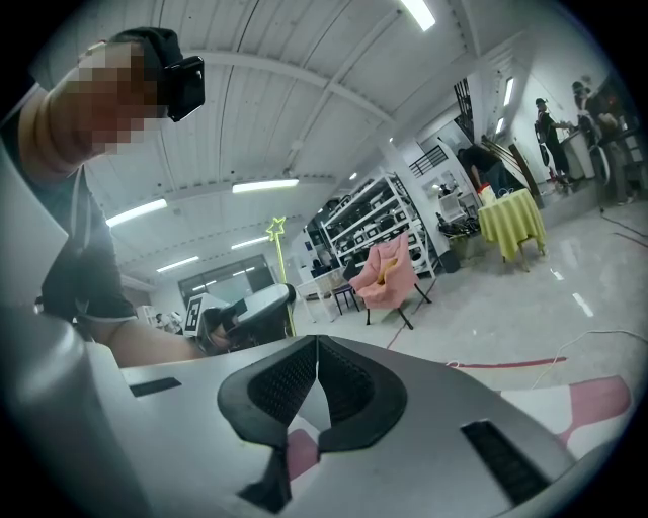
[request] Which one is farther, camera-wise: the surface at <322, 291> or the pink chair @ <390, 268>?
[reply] the surface at <322, 291>
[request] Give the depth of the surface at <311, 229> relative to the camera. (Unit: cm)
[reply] 544 centimeters.
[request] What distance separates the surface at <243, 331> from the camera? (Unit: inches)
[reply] 8 inches.
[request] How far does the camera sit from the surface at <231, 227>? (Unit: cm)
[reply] Looks like 372 centimeters.
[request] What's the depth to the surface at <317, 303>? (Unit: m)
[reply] It's 4.33 meters away.
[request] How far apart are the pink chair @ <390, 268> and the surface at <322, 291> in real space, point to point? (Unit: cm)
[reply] 135 centimeters or so.
